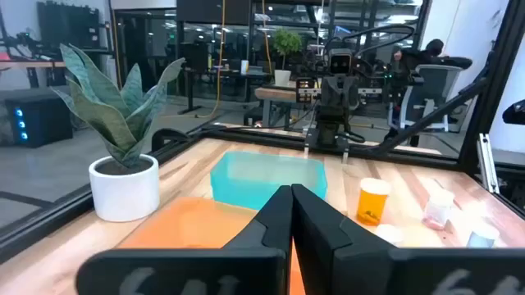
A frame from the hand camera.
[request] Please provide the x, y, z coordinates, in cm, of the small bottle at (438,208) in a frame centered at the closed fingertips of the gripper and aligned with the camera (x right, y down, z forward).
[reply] 26.9, 7.5, 31.3
